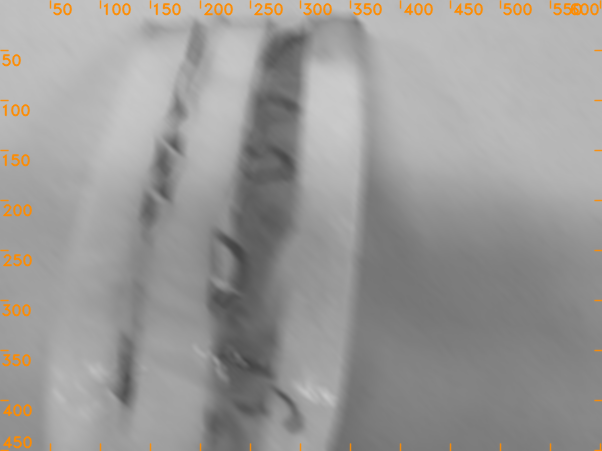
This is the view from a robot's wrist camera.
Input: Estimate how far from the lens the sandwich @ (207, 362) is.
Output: 13.6 centimeters or so.
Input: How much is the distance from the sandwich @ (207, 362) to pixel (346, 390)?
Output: approx 8.1 centimeters
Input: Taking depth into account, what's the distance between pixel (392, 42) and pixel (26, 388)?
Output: approx 11.8 centimeters
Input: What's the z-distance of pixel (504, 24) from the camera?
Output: Estimated at 19.4 centimeters.
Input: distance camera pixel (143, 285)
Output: 14.6 centimeters.
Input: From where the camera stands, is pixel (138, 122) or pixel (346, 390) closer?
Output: It looks like pixel (138, 122) is nearer.
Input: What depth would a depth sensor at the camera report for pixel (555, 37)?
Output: It's about 19.5 centimeters away.
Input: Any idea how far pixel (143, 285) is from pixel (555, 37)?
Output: I'd say 10.6 centimeters.
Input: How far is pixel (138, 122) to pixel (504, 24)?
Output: Best guess: 8.1 centimeters.
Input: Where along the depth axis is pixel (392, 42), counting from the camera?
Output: Approximately 19.5 centimeters.
